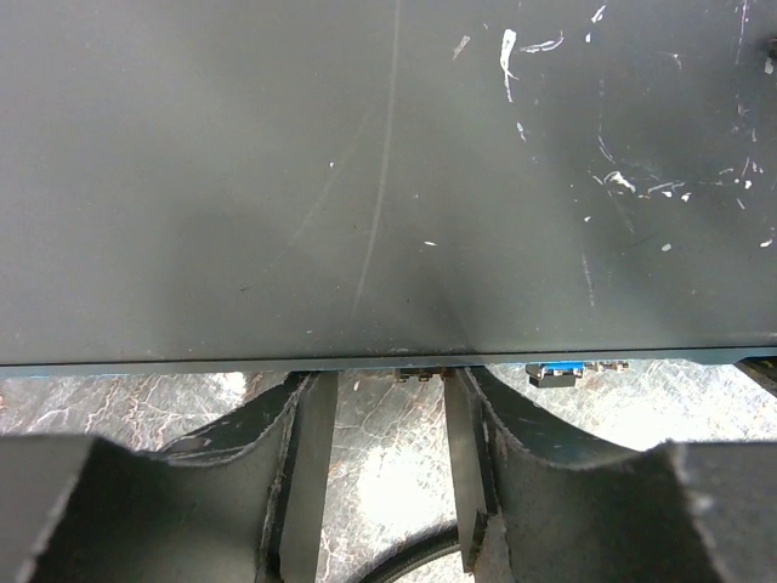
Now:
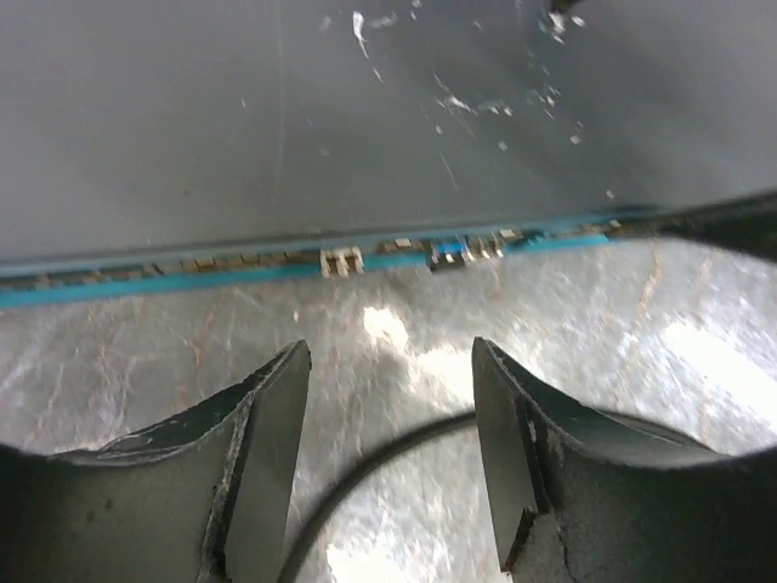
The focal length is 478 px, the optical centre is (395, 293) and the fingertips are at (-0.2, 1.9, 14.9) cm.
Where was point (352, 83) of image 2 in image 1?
[484, 138]
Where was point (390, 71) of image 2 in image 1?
[539, 125]
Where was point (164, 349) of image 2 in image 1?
[205, 408]
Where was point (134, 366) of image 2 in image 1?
[169, 423]
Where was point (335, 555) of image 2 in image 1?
out of view
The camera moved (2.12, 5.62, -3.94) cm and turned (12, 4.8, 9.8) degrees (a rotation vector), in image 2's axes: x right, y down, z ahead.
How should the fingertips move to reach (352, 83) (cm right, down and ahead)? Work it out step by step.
In image 1: (484, 138)
Lens distortion: small
Without the rotation = (484, 138) rotated by (-12, -4.8, -9.8) degrees = (422, 235)
Shift in y = 235 - 83 = 152 px
Pixels from centre = 235 - 293 = -58 px
Depth = (focal length * move down - pixels from centre * move ahead) / shift = (478 * 5.62 - (-58) * (-3.94)) / 152 = (2686.36 - 228.52) / 152 = 2457.84 / 152 = 16.2 cm
Right of the camera = (x - centre x) * depth / focal length = (352 - 395) * 16.2 / 478 = -1.5 cm
Down from the camera = (y - centre y) * depth / focal length = (83 - 293) * 16.2 / 478 = -7.1 cm
From the fingertips = (right, down, depth) - fingertips = (-1.5, -7.1, 16.2) - (-0.2, 1.9, 14.9) = (-1.3, -9.0, 1.3) cm
Between the fingers? no
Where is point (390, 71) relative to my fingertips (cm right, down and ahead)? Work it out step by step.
In image 1: (539, 125)
Lens distortion: small
Without the rotation = (539, 125) rotated by (-12, -4.8, -9.8) degrees = (470, 216)
Shift in y = 216 - 71 = 145 px
Pixels from centre = 216 - 293 = -77 px
Depth = (focal length * move down - pixels from centre * move ahead) / shift = (478 * 5.62 - (-77) * (-3.94)) / 145 = (2686.36 - 303.38) / 145 = 2382.98 / 145 = 16.4 cm
Right of the camera = (x - centre x) * depth / focal length = (390 - 395) * 16.4 / 478 = -0.2 cm
Down from the camera = (y - centre y) * depth / focal length = (71 - 293) * 16.4 / 478 = -7.6 cm
From the fingertips = (right, down, depth) - fingertips = (-0.2, -7.6, 16.4) - (-0.2, 1.9, 14.9) = (0.0, -9.5, 1.5) cm
Between the fingers? no
